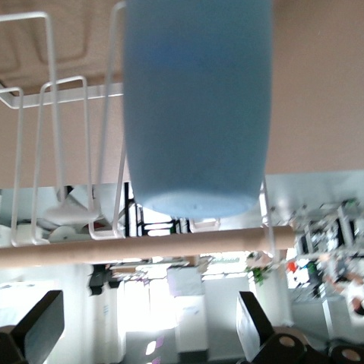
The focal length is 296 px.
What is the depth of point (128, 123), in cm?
14.7
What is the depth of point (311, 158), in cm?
52.2
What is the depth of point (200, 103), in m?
0.129
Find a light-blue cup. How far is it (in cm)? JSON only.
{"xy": [195, 105], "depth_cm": 12.9}
